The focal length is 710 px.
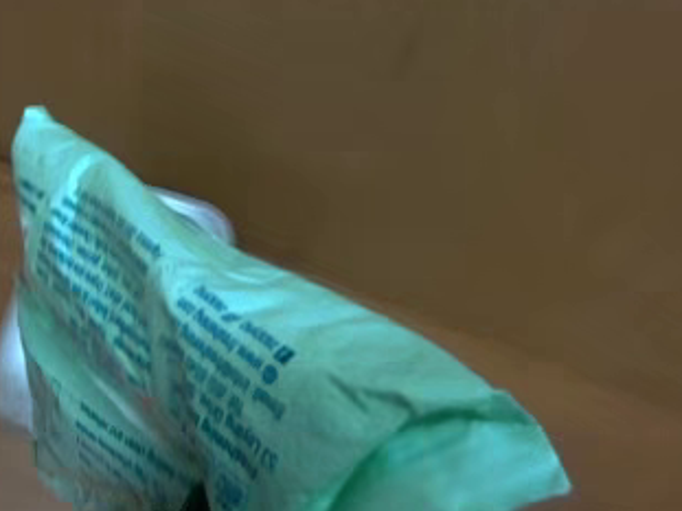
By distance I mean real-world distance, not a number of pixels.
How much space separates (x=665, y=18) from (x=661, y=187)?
0.347 ft

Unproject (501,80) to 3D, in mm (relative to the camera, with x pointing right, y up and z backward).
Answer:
(78, 86, -358)

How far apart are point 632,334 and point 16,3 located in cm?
43.9

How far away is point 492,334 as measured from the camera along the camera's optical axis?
1.670 feet

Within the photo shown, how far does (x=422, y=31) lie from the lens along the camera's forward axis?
344mm

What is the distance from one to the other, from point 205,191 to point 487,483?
40.6 cm

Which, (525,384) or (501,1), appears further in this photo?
(525,384)

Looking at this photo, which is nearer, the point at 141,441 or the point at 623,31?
the point at 141,441

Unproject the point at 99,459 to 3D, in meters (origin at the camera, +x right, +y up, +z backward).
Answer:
(-0.035, -0.030, -0.101)

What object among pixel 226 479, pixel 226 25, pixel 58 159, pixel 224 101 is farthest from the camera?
pixel 224 101

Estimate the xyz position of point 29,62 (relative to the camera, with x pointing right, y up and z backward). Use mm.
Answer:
(-181, 112, -399)

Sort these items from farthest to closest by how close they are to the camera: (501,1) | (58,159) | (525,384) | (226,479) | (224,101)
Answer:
1. (525,384)
2. (224,101)
3. (501,1)
4. (58,159)
5. (226,479)

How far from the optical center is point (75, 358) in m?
0.10

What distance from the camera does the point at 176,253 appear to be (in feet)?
0.31

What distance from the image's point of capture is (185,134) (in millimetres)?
423

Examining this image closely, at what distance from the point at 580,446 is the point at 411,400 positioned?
1.463 feet

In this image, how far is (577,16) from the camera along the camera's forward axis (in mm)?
325

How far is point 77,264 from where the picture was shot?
10.1 centimetres

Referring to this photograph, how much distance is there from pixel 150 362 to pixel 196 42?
0.31 m

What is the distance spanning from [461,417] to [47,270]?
0.07 meters

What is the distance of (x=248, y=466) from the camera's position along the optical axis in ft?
0.26

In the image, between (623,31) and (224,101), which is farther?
(224,101)

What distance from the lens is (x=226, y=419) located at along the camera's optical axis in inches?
3.20
